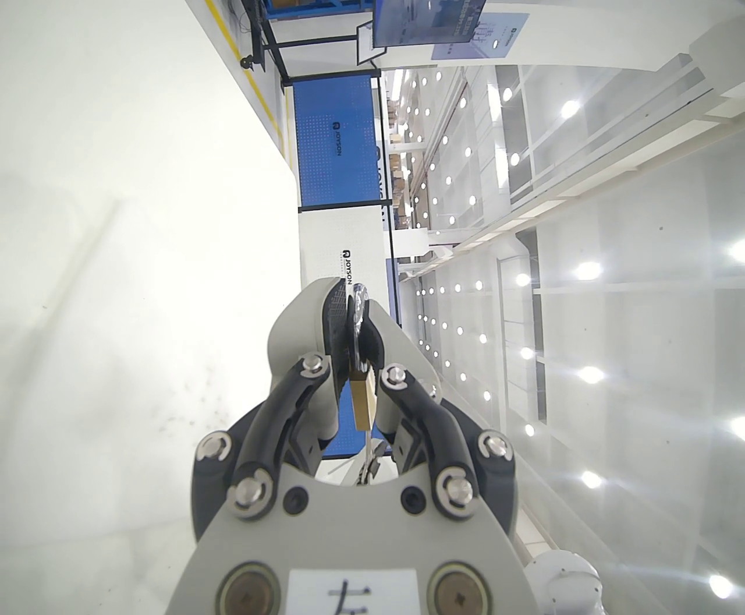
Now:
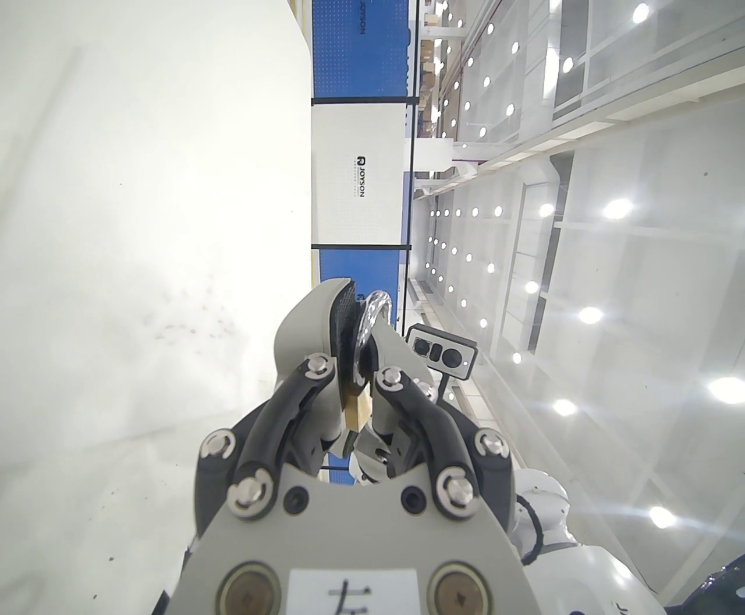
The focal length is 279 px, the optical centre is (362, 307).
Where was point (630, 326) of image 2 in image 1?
[633, 380]
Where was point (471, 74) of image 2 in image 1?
[434, 176]
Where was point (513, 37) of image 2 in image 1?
[465, 144]
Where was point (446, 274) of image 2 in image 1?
[441, 348]
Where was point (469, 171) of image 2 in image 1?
[446, 253]
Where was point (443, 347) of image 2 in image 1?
hidden
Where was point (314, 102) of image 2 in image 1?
[301, 210]
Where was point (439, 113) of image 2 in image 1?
[411, 208]
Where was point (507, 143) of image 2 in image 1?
[475, 227]
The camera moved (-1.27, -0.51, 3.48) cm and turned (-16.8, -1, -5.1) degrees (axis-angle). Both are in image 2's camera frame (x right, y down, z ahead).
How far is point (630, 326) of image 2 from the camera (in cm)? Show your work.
In image 1: (633, 380)
Lens distortion: too large to triangulate
Depth by eye ~ 337.5 cm
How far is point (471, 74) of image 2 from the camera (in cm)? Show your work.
In image 1: (434, 176)
Lens distortion: too large to triangulate
Depth by eye ~ 584.0 cm
